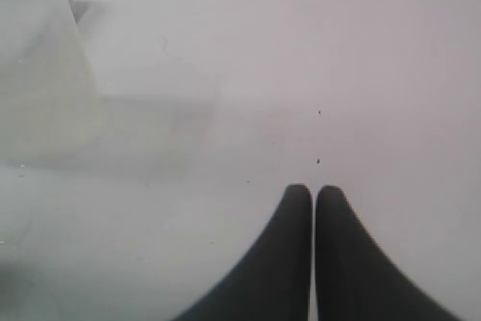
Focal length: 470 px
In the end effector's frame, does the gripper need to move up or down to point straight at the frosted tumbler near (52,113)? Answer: Move the gripper down.
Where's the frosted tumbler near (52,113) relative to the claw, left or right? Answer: Left, I think.
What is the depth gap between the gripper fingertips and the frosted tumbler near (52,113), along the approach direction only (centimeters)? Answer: 20.3 centimeters or so.
